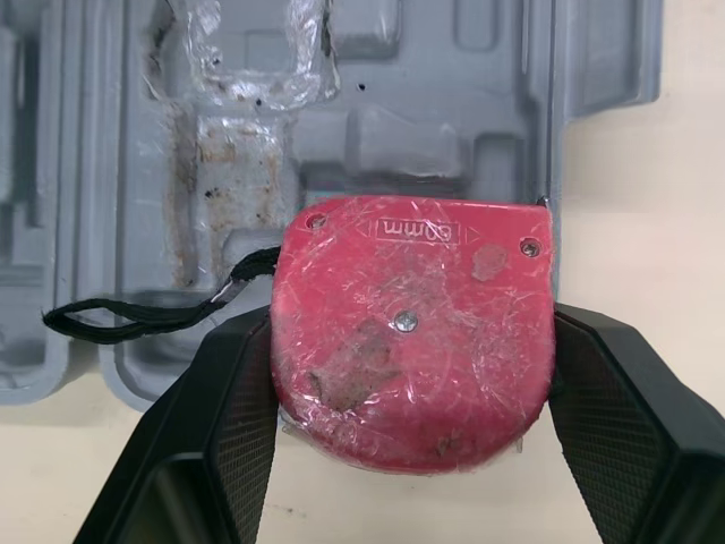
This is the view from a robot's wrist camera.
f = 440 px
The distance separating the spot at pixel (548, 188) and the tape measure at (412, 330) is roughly 6 centimetres.
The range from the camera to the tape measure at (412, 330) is 9 centimetres.
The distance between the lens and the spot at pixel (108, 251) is 12 centimetres.
